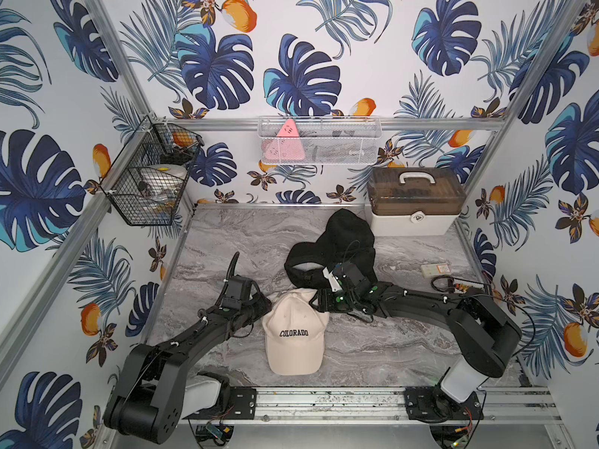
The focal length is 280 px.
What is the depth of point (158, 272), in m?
1.037
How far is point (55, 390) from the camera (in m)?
0.602
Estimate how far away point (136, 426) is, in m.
0.411
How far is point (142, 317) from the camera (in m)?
0.938
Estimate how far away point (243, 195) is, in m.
1.252
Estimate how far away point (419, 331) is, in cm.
89.0
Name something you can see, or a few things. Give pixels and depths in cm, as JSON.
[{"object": "brown lid storage box", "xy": [429, 201], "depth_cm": 104.5}, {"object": "black wire basket", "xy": [146, 188], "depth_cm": 85.8}, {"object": "pink triangle card", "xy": [287, 144], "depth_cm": 89.1}]
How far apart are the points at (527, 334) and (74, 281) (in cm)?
125.6
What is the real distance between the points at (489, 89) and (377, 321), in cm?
81.3
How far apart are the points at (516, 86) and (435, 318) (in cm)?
81.7
